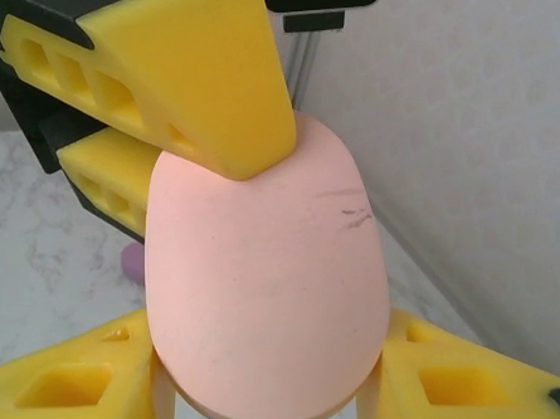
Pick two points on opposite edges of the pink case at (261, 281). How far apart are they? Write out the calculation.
True span ≈ 4.1 cm
Endpoints: (149, 313), (381, 249)
Span in the image = √((381 − 149)² + (313 − 249)²) = 241 px
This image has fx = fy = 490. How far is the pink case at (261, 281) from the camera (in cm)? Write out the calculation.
Depth = focal length × true span / span in the image = 490 × 4.1 / 241 = 8.3 cm
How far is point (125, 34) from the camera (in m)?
0.07
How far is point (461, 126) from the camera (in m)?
0.60
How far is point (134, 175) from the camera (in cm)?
11.5
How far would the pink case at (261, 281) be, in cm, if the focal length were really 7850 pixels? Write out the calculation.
Depth = focal length × true span / span in the image = 7850 × 4.1 / 241 = 133.5 cm
